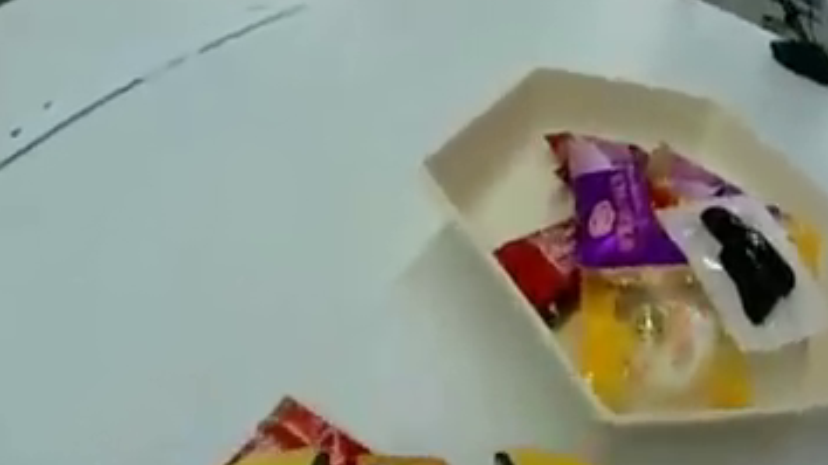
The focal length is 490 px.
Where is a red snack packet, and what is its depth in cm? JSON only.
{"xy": [539, 258], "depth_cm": 17.1}
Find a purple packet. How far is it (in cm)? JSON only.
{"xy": [621, 234], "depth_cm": 16.1}
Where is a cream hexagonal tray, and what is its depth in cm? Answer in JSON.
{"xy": [497, 183], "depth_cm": 21.7}
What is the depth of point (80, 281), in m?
0.176
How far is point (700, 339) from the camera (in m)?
0.135
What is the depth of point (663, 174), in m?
0.208
